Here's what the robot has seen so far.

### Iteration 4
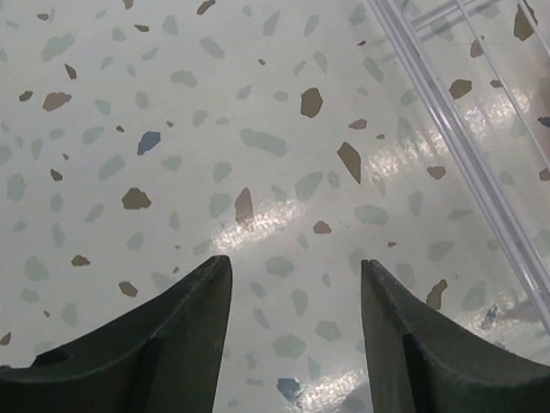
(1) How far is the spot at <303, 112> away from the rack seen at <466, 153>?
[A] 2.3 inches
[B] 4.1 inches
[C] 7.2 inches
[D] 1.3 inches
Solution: [B] 4.1 inches
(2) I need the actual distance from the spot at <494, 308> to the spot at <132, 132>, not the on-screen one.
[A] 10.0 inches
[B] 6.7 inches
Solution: [A] 10.0 inches
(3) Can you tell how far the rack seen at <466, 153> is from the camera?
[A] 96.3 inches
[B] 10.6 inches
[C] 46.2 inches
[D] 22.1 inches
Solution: [B] 10.6 inches

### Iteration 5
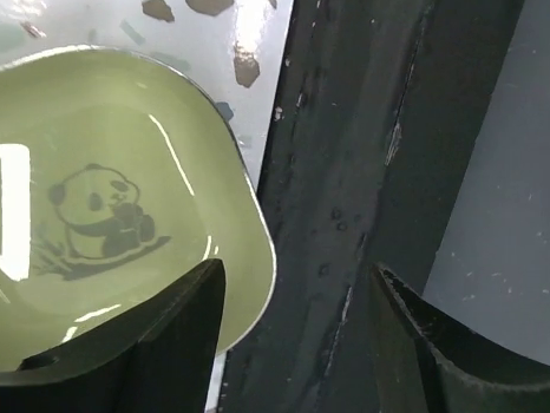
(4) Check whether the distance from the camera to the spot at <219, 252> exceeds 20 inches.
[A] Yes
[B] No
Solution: [B] No
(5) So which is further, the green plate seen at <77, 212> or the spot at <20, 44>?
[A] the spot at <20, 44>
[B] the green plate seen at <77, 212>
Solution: [B] the green plate seen at <77, 212>
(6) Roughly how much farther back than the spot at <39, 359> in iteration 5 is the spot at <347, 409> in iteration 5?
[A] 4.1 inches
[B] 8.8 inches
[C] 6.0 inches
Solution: [B] 8.8 inches

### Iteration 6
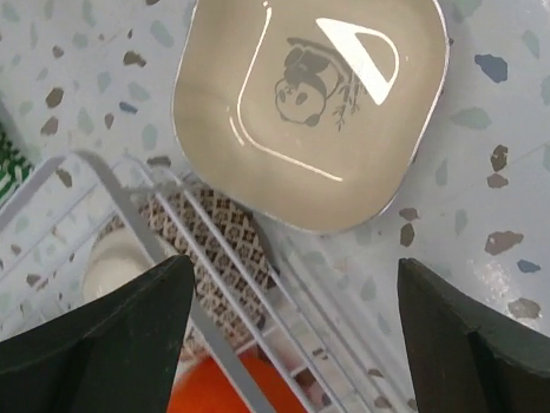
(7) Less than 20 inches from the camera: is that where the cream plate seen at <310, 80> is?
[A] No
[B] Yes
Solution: [B] Yes
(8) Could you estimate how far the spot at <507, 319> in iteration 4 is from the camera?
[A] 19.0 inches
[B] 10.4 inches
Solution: [B] 10.4 inches
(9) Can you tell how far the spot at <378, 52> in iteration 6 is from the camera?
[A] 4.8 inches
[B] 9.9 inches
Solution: [B] 9.9 inches

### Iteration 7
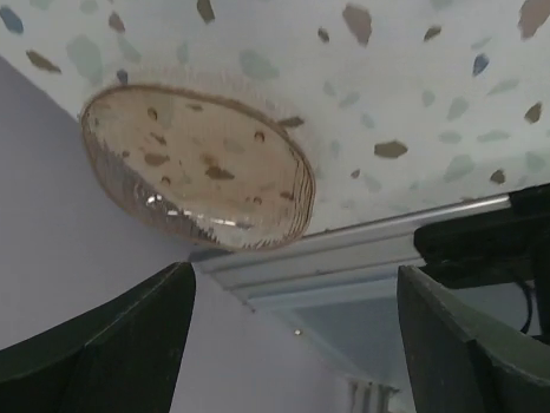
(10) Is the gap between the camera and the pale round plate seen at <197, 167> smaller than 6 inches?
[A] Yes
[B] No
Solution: [B] No
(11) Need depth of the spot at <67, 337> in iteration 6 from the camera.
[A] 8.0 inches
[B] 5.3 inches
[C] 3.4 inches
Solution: [C] 3.4 inches
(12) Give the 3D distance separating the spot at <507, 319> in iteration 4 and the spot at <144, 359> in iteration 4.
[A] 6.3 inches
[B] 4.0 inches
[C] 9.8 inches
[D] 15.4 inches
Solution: [C] 9.8 inches
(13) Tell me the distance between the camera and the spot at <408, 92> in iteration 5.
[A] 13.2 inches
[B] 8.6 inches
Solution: [B] 8.6 inches
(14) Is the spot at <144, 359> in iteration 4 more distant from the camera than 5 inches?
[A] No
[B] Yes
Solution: [A] No
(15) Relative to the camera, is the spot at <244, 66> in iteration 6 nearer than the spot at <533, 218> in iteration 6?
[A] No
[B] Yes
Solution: [A] No
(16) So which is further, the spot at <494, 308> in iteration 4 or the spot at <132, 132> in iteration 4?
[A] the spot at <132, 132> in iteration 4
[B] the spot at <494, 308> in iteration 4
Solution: [A] the spot at <132, 132> in iteration 4
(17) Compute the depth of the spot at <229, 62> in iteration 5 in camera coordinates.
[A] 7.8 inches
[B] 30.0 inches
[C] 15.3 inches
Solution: [A] 7.8 inches
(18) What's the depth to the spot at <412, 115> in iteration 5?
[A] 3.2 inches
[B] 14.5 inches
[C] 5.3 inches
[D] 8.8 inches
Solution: [D] 8.8 inches
